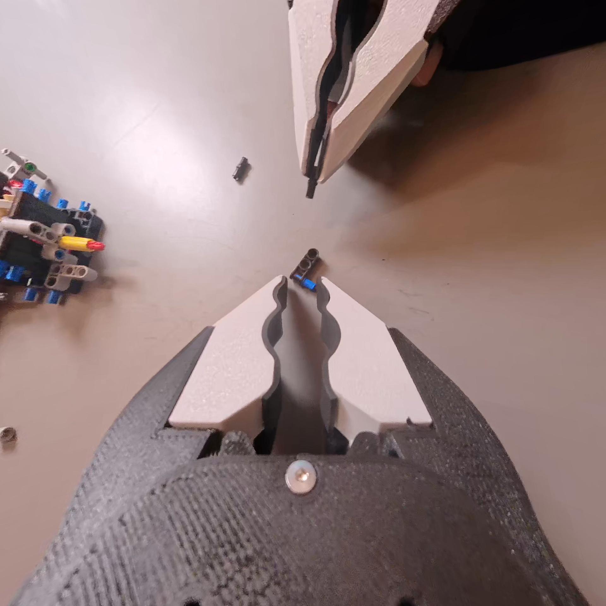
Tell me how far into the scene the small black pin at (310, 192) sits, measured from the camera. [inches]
About 5.5 in
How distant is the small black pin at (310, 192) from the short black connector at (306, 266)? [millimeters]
About 42 mm
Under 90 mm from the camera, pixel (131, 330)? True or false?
False
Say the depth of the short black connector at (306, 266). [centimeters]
About 15.8 cm
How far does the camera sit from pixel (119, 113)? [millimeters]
About 197 mm
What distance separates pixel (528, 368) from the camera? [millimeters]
About 138 mm
